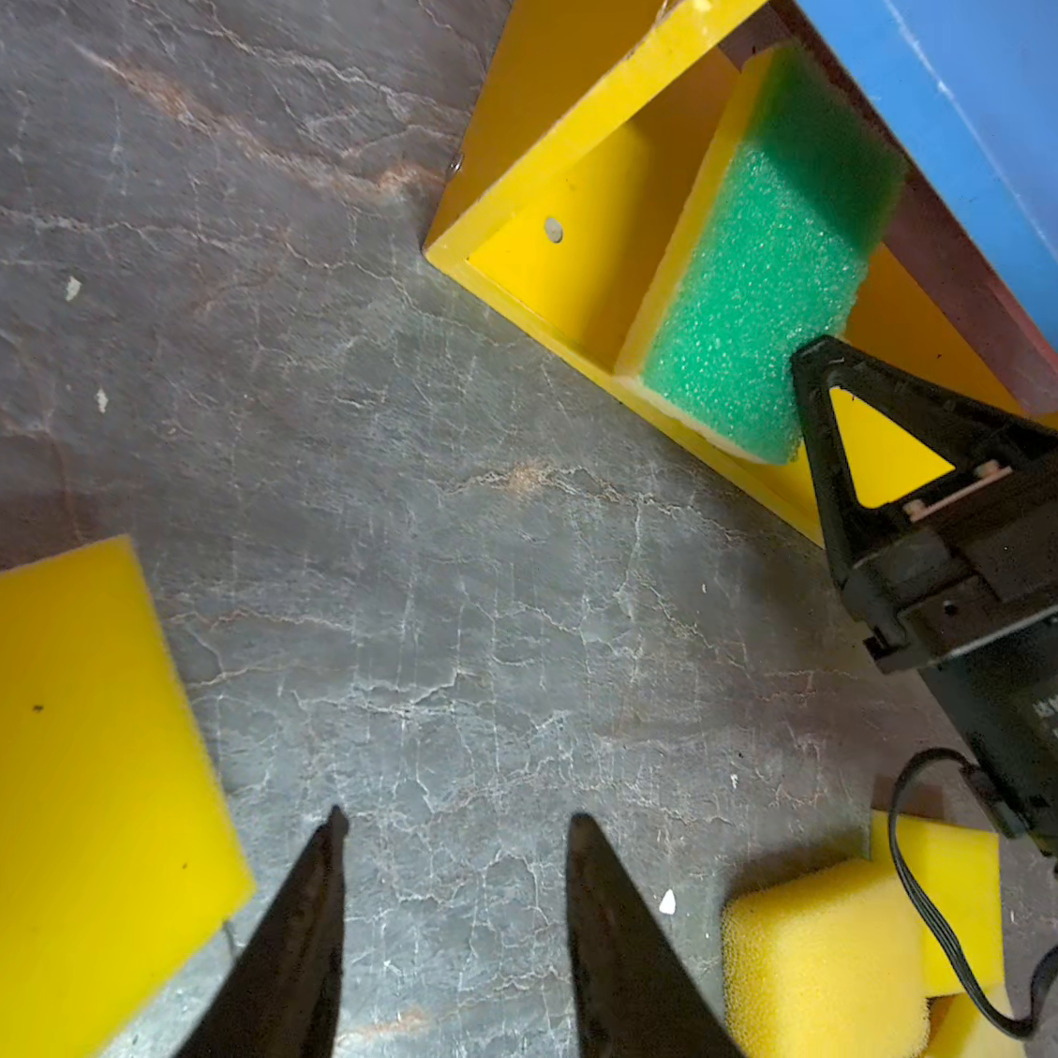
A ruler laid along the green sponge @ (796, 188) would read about 11.8 centimetres.
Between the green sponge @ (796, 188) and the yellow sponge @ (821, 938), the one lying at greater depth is the yellow sponge.
